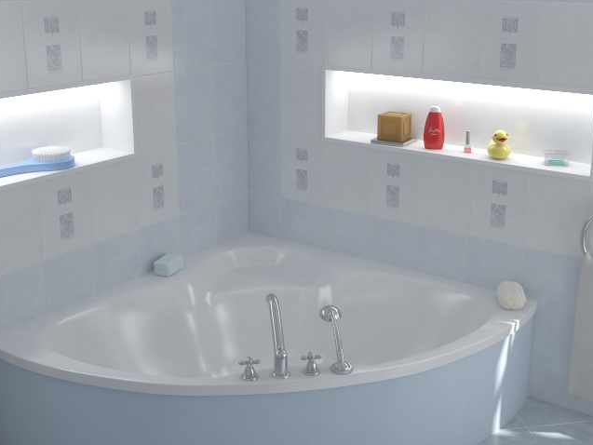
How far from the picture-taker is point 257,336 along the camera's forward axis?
3789mm

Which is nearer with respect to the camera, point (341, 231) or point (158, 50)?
point (158, 50)

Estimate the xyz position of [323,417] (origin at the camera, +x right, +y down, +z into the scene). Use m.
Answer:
(0.09, 0.67, 2.87)

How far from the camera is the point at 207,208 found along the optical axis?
13.1ft

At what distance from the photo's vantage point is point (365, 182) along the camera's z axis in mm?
3794

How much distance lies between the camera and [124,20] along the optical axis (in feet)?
11.0

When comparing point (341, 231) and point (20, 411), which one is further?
point (341, 231)

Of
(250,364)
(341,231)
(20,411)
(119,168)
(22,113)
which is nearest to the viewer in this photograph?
(250,364)

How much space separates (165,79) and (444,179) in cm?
129

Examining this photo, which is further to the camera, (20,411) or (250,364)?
(20,411)

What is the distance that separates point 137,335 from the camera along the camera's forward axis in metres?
3.53

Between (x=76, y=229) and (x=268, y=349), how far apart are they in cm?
103

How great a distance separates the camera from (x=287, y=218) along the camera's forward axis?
13.5 ft

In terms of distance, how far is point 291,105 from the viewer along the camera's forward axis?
394 cm

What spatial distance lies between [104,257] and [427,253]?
141 cm

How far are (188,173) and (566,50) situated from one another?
5.76 ft

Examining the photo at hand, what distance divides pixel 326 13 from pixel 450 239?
1157 millimetres

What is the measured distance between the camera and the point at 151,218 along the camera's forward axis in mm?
3700

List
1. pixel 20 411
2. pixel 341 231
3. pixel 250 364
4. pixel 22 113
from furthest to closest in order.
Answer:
pixel 341 231 → pixel 22 113 → pixel 20 411 → pixel 250 364

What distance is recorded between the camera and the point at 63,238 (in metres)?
3.32

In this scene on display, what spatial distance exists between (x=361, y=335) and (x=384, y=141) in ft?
2.87

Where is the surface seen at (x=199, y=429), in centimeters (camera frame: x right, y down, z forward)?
(-33, 70, 284)

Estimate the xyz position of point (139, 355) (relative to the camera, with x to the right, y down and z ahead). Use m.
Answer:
(-0.66, 0.56, 3.53)
